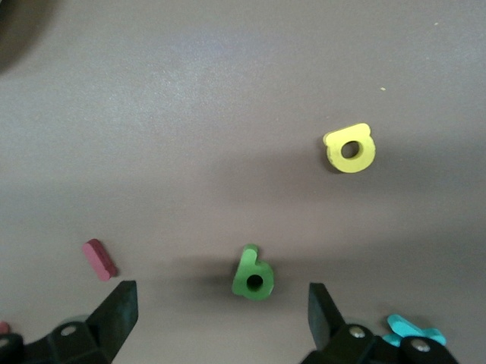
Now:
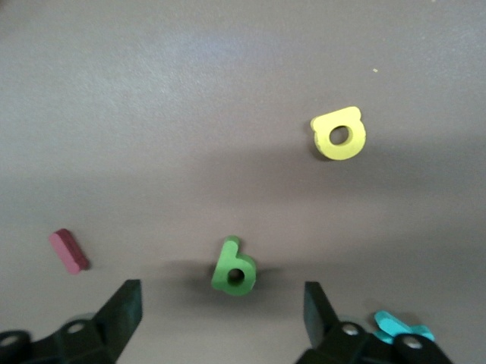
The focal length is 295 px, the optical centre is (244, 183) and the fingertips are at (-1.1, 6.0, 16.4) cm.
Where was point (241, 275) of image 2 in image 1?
[260, 280]
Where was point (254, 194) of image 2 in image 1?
[270, 205]
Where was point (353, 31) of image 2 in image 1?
[361, 53]
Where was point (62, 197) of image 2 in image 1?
[93, 209]
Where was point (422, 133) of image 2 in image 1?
[429, 146]
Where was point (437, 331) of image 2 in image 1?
[448, 333]
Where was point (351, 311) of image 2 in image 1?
[364, 314]
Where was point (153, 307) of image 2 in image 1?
[176, 311]
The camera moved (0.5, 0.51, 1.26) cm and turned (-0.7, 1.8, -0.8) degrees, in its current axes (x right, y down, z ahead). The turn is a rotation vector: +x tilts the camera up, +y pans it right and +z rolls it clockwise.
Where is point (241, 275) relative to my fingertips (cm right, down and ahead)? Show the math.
Match in image 1: (260, 280)
Lens distortion: small
Without the rotation = (260, 280) rotated by (0.7, -1.8, 0.8) degrees = (249, 276)
Parallax in x = 249 - 241 = 8 px, too small to triangulate
Depth by eye ≈ 17.7 cm
Right of the camera = (x - centre x) * depth / focal length = (241 - 244) * 17.7 / 295 = -0.2 cm
Down from the camera = (y - centre y) * depth / focal length = (275 - 183) * 17.7 / 295 = 5.5 cm
Offset = (right, down, depth) - fingertips = (-0.2, 5.5, 17.7) - (-1.1, 6.0, 16.4) = (0.9, -0.5, 1.3) cm
Between the fingers? maybe
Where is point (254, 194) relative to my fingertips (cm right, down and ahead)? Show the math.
Match in image 1: (270, 205)
Lens distortion: small
Without the rotation = (270, 205) rotated by (0.7, -1.8, 0.8) degrees = (260, 202)
Parallax in y = 202 - 194 = 8 px, too small to triangulate
Depth by eye ≈ 16.7 cm
Right of the camera = (x - centre x) * depth / focal length = (254 - 244) * 16.7 / 295 = 0.6 cm
Down from the camera = (y - centre y) * depth / focal length = (194 - 183) * 16.7 / 295 = 0.6 cm
Offset = (right, down, depth) - fingertips = (0.6, 0.6, 16.7) - (-1.1, 6.0, 16.4) = (1.7, -5.4, 0.3) cm
Between the fingers? no
